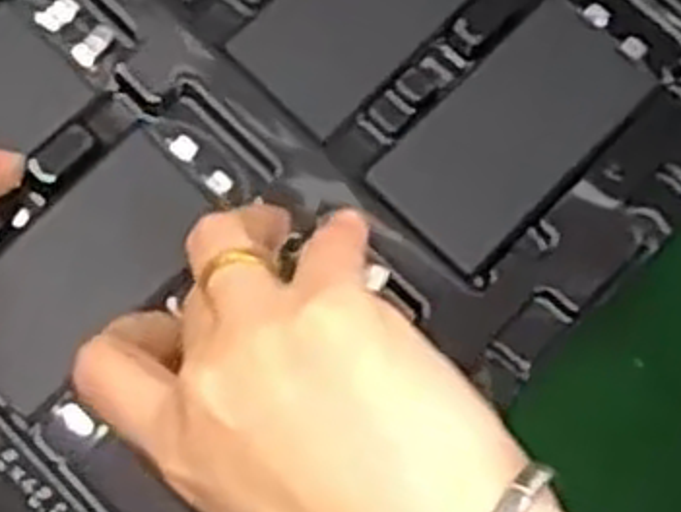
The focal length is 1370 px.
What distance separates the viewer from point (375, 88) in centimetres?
41.1

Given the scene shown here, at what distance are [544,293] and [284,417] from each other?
0.12 metres

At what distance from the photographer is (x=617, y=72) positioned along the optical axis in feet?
1.36

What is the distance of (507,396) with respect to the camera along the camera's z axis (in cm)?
40.1

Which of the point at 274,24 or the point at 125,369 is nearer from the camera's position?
the point at 125,369

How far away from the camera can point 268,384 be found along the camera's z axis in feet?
0.99

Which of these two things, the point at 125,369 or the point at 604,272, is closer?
the point at 125,369

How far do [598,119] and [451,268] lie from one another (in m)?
0.06

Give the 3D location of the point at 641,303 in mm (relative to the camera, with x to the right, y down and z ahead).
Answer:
(88, 14, 413)

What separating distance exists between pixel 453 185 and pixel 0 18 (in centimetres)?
14.5

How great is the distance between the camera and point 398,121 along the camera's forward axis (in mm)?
410

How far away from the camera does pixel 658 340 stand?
0.41 metres

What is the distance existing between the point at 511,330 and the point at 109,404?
122 mm

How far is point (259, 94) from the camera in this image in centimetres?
41.1

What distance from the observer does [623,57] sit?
41.7cm

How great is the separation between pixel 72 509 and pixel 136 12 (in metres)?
0.15

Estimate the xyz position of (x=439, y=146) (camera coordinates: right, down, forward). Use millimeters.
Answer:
(29, -33, 409)

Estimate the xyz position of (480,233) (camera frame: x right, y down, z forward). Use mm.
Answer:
(40, -7, 403)

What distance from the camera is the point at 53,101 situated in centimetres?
40.6

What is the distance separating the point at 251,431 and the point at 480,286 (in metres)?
0.12
